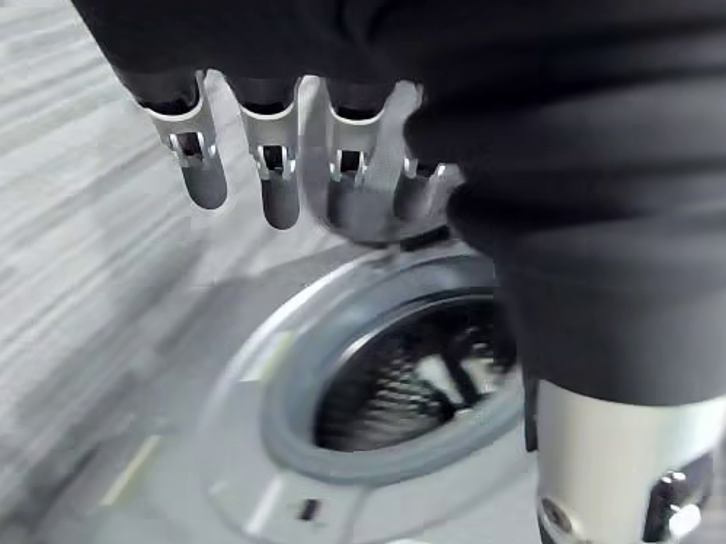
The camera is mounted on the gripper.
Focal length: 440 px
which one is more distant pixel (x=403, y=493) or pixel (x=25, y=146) pixel (x=25, y=146)
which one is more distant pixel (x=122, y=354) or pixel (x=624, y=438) pixel (x=122, y=354)
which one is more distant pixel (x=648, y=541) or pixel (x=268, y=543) pixel (x=268, y=543)
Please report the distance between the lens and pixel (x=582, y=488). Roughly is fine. ~88 millimetres
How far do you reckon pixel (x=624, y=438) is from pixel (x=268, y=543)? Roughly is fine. ~317 millimetres
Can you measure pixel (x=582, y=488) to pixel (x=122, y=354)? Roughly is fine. ~702 millimetres
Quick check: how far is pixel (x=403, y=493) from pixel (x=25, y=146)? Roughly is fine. ~667 millimetres
